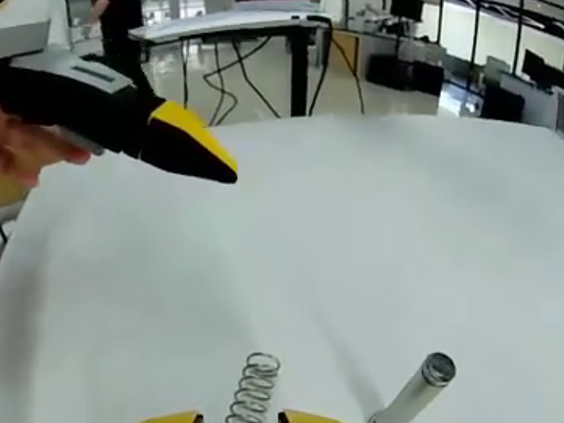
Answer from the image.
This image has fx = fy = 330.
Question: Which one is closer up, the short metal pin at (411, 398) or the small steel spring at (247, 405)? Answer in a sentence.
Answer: From the camera's viewpoint, the closer of the short metal pin at (411, 398) and the small steel spring at (247, 405) is the short metal pin.

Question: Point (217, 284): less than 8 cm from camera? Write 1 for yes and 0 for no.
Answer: 0

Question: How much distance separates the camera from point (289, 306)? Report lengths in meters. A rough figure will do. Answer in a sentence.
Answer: From where the picture was taken, point (289, 306) is about 0.18 m away.

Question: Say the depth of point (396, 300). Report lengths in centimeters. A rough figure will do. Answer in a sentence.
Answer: The camera is separated from point (396, 300) by 18 cm.

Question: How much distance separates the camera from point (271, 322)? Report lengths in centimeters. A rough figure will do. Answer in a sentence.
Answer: From the viewpoint of this photo, point (271, 322) is 17 cm away.

